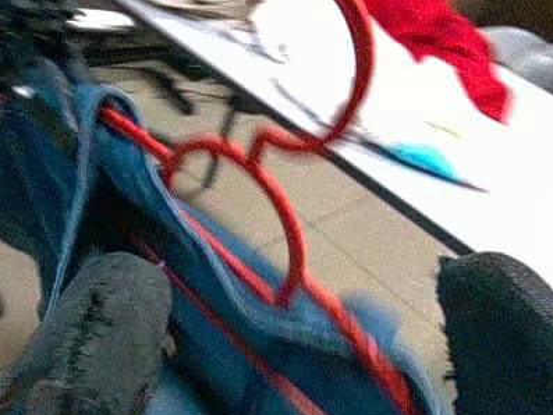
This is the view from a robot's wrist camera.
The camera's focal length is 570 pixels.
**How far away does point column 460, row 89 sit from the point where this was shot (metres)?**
0.747

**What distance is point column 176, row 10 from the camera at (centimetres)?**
79.5

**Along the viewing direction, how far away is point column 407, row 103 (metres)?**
0.703

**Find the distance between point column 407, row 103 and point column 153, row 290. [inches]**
25.8

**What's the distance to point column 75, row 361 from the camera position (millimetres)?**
63

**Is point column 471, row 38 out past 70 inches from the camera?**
no

